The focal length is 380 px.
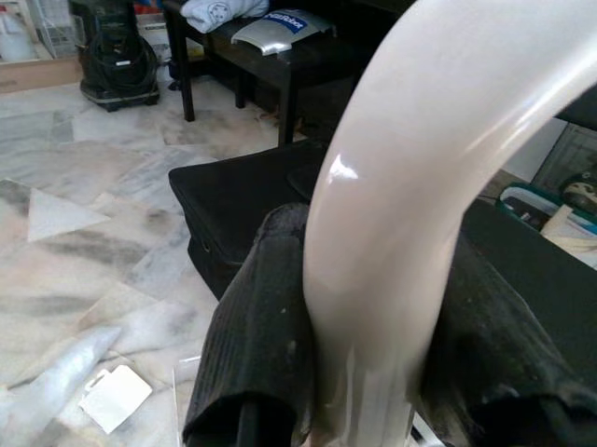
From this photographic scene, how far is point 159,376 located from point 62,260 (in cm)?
42.7

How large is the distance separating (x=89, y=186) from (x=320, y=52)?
80.8 cm

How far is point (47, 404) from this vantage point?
69.8cm

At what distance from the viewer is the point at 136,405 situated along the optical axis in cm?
70.1

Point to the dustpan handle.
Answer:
[410,196]

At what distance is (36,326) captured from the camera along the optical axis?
813mm

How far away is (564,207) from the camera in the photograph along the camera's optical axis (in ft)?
2.961

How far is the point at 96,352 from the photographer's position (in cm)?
77.8

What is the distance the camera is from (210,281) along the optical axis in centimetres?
89.4

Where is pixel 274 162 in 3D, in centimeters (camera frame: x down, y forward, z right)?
(-13.4, 93.4, -6.0)

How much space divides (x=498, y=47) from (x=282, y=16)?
1.075 metres

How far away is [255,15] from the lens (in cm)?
112.1

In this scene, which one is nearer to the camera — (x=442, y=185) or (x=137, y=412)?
(x=442, y=185)

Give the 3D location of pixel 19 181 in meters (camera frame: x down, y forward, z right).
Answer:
(-0.109, 1.164, -0.864)

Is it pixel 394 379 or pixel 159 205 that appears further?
pixel 159 205

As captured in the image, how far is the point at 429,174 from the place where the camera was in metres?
0.067

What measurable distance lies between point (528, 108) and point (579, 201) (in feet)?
3.752

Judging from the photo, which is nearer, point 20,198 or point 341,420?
point 341,420
